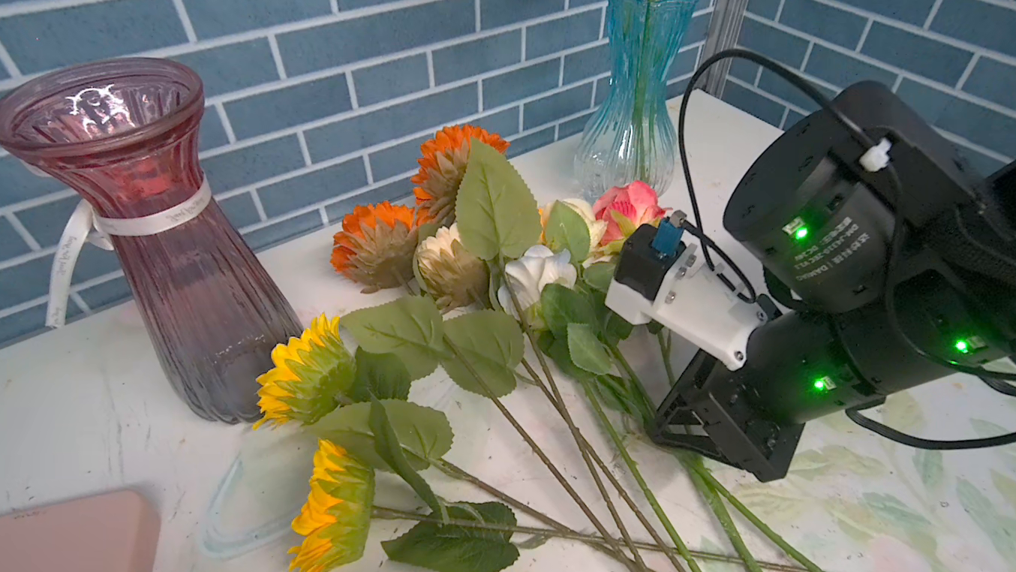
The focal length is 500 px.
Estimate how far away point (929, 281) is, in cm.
19.2
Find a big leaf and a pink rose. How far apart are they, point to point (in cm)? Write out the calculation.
Big leaf: at (497, 214), depth ≈ 40.2 cm
Pink rose: at (627, 205), depth ≈ 46.7 cm
Gap across the image ≈ 12.1 cm
Depth gap = 46.7 − 40.2 = 6.5 cm
Straight-line distance = √(gap across the image² + depth gap²) = √(12.1² + 6.5²) = 13.7 cm
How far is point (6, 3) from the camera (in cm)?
33.4
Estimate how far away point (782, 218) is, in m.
0.198
